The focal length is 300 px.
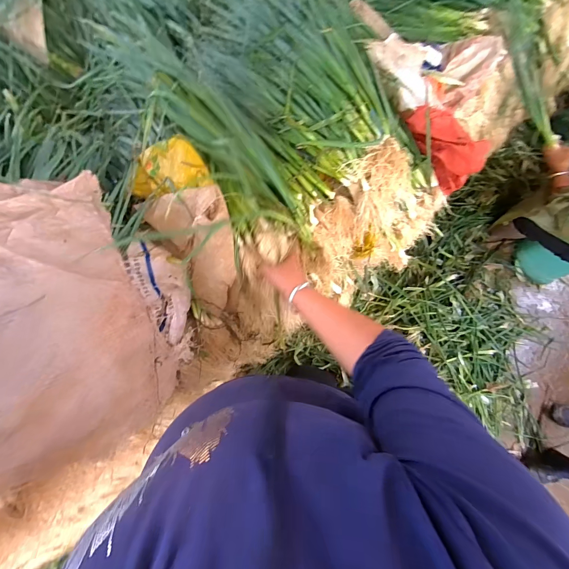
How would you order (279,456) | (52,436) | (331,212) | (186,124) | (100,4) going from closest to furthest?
(279,456)
(52,436)
(186,124)
(331,212)
(100,4)

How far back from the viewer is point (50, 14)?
996mm

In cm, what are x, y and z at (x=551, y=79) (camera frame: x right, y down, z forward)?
(110.1, -84.5, 125.2)

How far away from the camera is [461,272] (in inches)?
60.89

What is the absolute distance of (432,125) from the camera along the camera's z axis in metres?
0.746

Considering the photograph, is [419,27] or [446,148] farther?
[419,27]

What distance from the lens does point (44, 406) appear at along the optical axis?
471mm

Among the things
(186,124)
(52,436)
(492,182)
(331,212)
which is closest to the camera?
(52,436)

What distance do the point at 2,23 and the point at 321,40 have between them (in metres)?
1.017

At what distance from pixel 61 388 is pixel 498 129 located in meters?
1.718

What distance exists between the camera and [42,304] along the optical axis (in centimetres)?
51.4

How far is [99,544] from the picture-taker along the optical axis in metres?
0.225

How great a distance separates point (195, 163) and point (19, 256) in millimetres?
339

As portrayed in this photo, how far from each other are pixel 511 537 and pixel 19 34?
1.547m

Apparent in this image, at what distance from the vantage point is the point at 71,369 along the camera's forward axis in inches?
19.77

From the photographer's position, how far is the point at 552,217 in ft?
3.950

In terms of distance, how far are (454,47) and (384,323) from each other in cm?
104.9

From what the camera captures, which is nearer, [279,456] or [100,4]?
[279,456]

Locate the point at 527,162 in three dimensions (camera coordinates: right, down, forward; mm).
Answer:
(1310, -659, 1635)

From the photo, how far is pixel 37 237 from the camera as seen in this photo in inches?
20.40

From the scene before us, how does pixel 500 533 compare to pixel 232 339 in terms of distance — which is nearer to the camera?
pixel 500 533

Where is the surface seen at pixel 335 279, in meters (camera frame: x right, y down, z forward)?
(0.127, -0.012, 0.753)

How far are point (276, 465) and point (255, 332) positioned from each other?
48.6cm
